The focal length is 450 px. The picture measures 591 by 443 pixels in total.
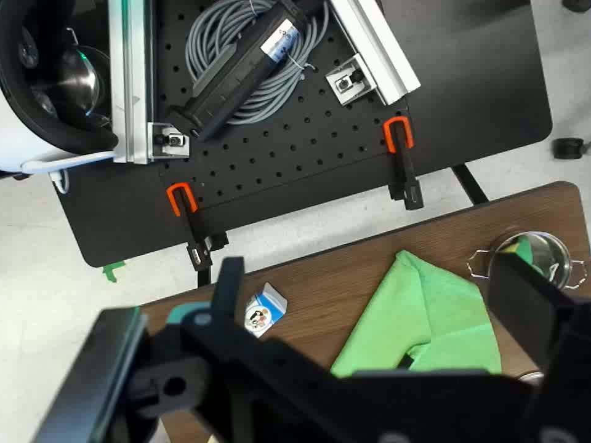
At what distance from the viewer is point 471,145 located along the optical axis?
558 mm

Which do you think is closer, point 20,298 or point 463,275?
point 463,275

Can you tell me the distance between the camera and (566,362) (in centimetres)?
8.7

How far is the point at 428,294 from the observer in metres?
0.606

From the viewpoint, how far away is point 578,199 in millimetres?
582

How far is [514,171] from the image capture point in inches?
51.35

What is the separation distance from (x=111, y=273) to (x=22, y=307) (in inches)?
13.35

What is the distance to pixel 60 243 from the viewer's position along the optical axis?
1443 millimetres

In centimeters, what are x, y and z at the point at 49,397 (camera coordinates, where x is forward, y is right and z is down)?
(156.3, -85.3, 61.2)

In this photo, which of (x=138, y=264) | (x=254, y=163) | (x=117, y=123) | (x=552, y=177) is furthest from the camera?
(x=138, y=264)

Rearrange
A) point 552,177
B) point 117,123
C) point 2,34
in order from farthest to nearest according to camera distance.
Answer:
point 552,177 > point 117,123 > point 2,34

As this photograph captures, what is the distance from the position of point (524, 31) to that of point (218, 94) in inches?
14.19

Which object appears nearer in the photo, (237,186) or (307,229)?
(237,186)

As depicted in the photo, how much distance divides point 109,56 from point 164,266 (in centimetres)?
98.7

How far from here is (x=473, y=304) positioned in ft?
1.989

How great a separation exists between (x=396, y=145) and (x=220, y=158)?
21.8cm

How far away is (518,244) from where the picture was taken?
57.5cm

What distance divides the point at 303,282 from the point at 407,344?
167mm

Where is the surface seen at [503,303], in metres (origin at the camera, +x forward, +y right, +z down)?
(0.145, 0.067, 0.026)

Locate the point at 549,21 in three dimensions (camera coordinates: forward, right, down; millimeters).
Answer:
(1204, 674, -531)

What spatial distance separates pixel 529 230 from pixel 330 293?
0.275 m

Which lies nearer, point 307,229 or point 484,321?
point 484,321

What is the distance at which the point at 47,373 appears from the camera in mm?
1543
